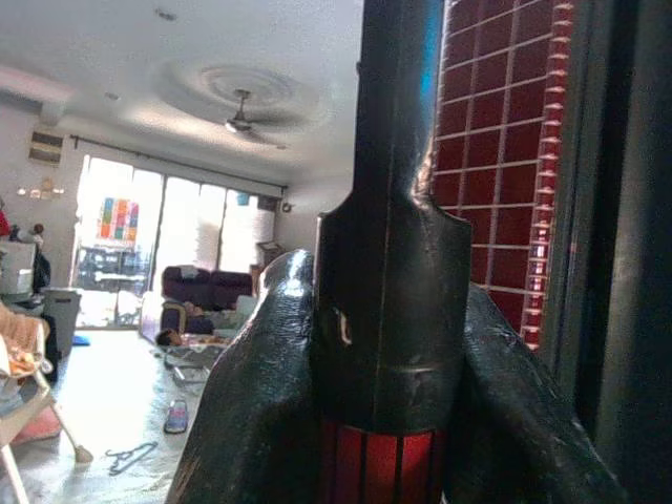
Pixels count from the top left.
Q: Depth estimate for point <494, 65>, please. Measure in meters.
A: The depth is 0.559 meters.
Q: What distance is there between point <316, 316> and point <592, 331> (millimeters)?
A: Around 531 millimeters.
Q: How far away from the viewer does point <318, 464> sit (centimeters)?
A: Estimated at 6.1 centimeters.
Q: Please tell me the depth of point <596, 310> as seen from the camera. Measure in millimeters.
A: Maybe 492 millimeters.
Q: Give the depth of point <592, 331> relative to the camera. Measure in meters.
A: It's 0.493 meters away.
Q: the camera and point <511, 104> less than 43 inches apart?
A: Yes.
